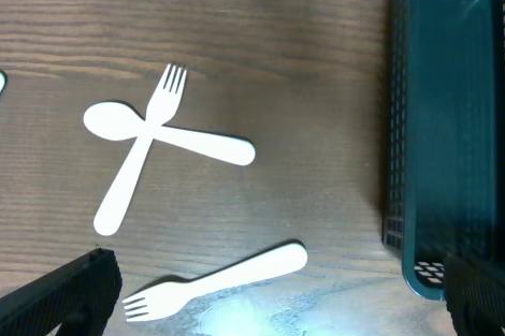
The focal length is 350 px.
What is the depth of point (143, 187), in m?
0.310
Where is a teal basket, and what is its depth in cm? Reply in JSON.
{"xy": [490, 193], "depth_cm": 31.6}
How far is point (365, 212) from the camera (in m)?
0.312
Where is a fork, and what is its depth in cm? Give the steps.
Pixel: (158, 302)
Endpoints: (126, 312), (307, 252)
Span in pixels = √((307 − 126)² + (312 − 252)²) = 191 px
True span ≈ 16.0 cm
Distance = focal length × true span / span in pixels = 350 × 16.0 / 191 = 29.3 cm
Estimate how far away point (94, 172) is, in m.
0.311
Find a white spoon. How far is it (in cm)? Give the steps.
Pixel: (113, 121)
Endpoints: (84, 115), (254, 148)
Span in pixels = √((254 − 84)² + (148 − 115)²) = 173 px
True span ≈ 15.9 cm
Distance = focal length × true span / span in pixels = 350 × 15.9 / 173 = 32.2 cm
